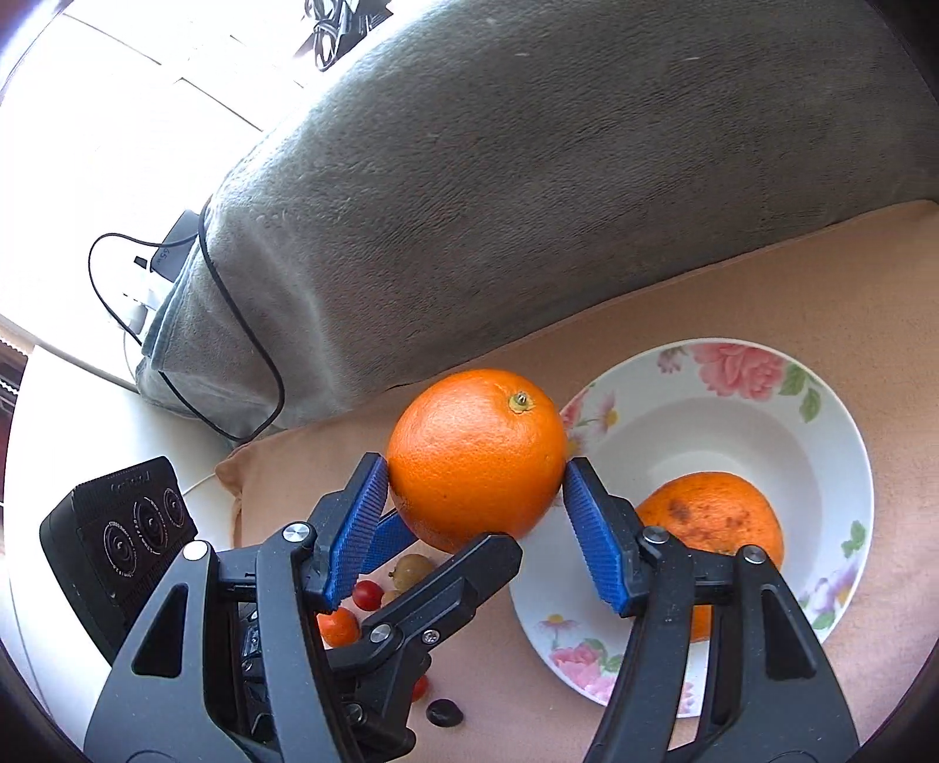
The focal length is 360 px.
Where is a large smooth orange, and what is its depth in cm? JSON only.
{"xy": [477, 451], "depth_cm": 10.1}
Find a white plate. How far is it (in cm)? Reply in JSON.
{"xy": [735, 406], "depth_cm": 11.2}
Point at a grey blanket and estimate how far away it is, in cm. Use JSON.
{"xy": [497, 168], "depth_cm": 8.5}
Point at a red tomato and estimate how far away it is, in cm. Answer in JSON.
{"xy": [367, 594], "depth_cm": 20.0}
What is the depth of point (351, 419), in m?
0.277
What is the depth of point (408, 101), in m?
0.072
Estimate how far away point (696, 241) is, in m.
0.119
